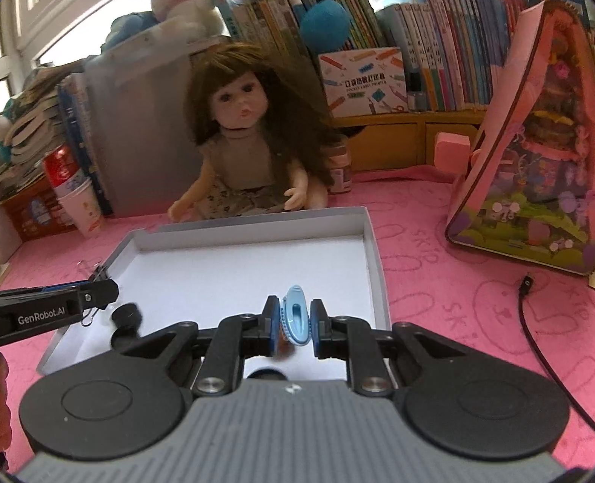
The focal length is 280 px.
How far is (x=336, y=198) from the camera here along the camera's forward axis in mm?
373

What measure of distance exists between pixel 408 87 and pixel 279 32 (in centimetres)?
21.2

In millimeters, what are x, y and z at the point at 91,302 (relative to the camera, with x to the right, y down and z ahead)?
(-143, 44, 155)

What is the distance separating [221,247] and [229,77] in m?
0.194

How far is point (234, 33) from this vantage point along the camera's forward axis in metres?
0.333

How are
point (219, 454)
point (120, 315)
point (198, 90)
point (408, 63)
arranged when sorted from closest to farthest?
point (219, 454)
point (120, 315)
point (198, 90)
point (408, 63)

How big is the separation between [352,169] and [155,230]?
0.289 meters

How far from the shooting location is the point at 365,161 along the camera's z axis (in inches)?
15.46

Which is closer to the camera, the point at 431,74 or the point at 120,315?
the point at 120,315

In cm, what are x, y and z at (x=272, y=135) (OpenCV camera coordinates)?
(-3.0, -12.6, 31.6)

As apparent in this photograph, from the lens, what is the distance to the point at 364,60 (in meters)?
0.319

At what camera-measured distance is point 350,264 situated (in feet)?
0.872

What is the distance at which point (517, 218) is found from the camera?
0.672 ft

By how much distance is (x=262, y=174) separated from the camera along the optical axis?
338mm

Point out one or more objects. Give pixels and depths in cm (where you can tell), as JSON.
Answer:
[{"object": "blue clip", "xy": [295, 317], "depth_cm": 14.4}, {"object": "pink toy house", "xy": [531, 155]}, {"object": "black cable", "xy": [538, 352]}]

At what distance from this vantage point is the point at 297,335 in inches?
5.34

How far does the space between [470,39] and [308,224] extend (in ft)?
1.286

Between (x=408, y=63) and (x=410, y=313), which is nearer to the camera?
(x=410, y=313)
